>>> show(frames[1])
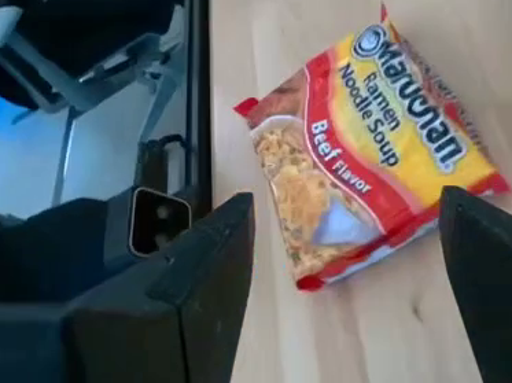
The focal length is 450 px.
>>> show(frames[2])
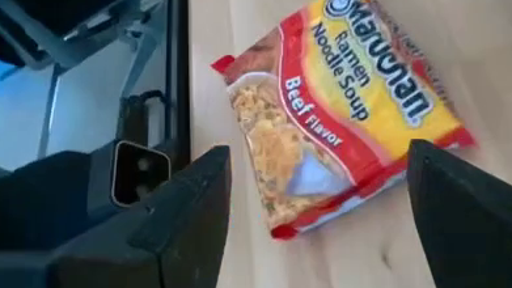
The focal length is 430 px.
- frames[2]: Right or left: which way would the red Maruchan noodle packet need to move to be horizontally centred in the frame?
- left
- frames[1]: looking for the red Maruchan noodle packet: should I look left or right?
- right
